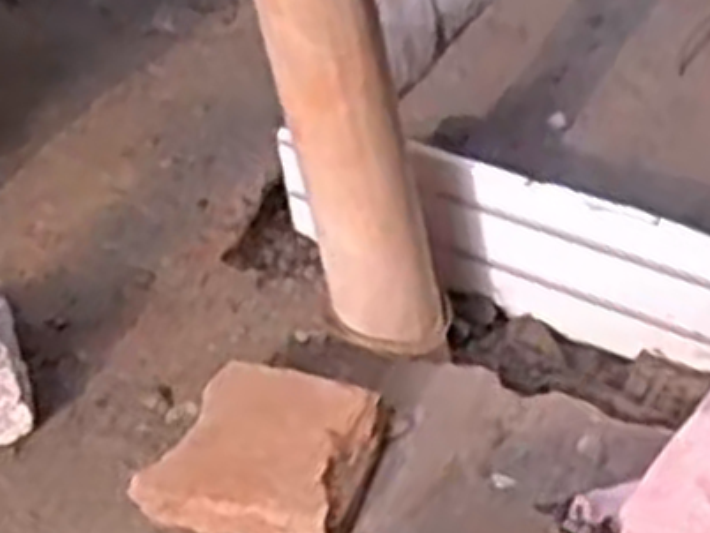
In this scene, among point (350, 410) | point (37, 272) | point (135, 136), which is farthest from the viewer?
point (135, 136)

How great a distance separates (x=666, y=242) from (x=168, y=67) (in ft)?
1.582

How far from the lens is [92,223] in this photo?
987mm

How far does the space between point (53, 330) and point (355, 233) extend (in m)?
0.245

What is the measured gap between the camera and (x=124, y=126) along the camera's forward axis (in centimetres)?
106.9

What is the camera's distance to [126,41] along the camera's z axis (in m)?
1.161

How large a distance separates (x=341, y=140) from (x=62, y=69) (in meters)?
0.475

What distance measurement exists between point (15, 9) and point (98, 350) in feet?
1.486

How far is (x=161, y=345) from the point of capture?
89.4cm

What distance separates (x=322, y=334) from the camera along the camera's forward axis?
866mm

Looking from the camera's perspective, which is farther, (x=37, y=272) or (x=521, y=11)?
(x=521, y=11)

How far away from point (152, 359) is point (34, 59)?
0.396m

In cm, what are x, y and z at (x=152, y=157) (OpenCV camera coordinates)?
(-15.4, -8.3, 103.6)

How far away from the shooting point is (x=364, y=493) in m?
0.772

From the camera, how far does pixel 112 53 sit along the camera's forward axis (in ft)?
3.778

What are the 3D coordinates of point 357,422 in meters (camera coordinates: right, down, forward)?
(0.002, 0.089, 0.781)

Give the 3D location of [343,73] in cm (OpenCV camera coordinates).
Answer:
(-0.6, -10.4, 72.3)

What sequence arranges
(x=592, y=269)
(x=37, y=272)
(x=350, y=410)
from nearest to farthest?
(x=350, y=410), (x=592, y=269), (x=37, y=272)

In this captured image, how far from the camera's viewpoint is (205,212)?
0.981 metres

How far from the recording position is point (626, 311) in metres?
0.883

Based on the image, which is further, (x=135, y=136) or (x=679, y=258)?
(x=135, y=136)

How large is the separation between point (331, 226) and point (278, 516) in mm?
169

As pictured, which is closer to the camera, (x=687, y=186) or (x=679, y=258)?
(x=679, y=258)
